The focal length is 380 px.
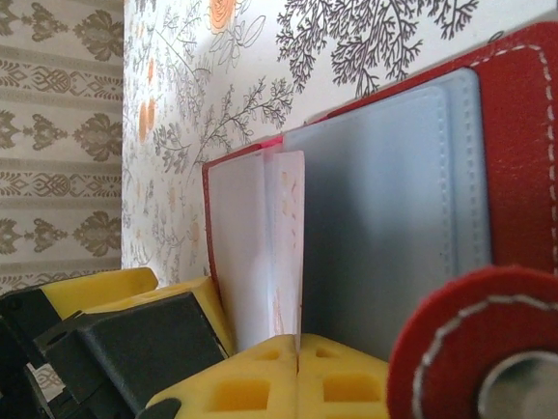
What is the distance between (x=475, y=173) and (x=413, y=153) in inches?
0.58

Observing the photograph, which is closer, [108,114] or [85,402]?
[85,402]

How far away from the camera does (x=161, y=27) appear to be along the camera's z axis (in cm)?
29.9

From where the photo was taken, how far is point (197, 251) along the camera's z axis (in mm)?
221

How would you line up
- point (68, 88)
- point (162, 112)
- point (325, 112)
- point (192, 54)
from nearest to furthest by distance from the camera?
point (325, 112) < point (192, 54) < point (162, 112) < point (68, 88)

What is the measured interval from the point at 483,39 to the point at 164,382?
0.437 ft

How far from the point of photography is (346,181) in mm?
94

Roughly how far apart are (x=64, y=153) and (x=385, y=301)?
563mm

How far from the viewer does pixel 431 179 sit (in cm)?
7.2

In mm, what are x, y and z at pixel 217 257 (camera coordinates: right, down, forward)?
(-27, 21, 171)

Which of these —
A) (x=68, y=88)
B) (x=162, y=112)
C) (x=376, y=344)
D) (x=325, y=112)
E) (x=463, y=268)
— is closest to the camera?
(x=463, y=268)

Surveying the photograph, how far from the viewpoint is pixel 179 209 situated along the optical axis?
0.835 ft

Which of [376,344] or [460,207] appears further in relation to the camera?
[376,344]

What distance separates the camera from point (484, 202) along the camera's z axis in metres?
0.06

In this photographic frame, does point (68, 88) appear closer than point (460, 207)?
No

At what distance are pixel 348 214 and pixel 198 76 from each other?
0.16m

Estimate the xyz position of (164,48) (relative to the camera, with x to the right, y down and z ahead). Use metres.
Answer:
(-0.087, -0.123, 0.290)

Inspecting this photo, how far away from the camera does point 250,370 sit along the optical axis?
72 millimetres

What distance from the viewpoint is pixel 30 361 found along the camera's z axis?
165 millimetres

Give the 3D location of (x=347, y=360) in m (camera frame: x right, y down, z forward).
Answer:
(0.014, 0.030, 0.075)

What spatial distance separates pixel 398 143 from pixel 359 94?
0.084 ft

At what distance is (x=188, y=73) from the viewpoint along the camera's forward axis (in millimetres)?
234

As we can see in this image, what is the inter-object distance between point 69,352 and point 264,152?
89 millimetres
